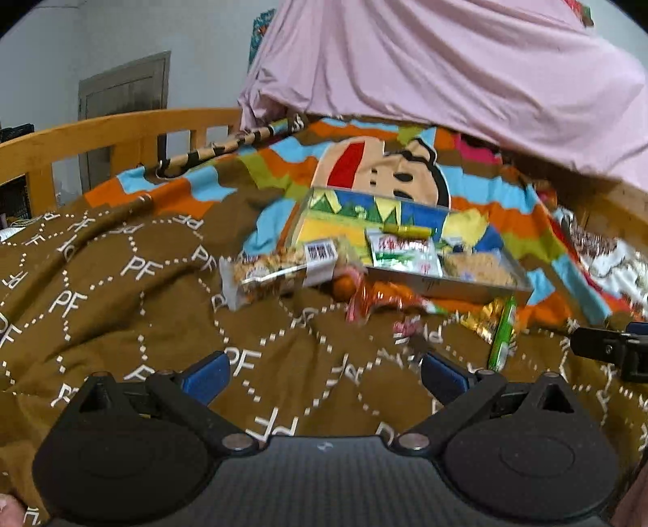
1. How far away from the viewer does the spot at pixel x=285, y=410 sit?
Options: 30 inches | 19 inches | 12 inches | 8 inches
8 inches
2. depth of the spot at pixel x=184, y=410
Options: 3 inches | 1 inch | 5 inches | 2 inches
3 inches
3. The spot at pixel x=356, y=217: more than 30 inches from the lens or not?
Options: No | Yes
No
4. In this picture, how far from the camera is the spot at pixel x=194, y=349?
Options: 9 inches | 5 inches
9 inches
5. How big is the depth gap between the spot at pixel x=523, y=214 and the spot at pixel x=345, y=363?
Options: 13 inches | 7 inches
13 inches
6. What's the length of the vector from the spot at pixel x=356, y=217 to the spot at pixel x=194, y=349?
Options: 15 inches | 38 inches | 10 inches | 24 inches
15 inches
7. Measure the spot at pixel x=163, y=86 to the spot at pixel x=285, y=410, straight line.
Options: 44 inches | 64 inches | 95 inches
64 inches
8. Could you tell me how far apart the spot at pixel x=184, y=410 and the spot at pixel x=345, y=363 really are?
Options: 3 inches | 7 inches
7 inches
